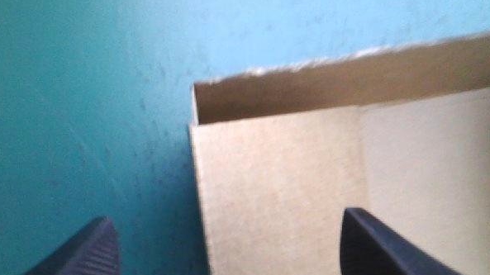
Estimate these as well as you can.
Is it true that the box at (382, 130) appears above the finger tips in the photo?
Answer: Yes.
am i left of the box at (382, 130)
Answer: Yes
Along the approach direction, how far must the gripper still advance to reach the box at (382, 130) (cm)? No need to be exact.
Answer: 16cm ahead.
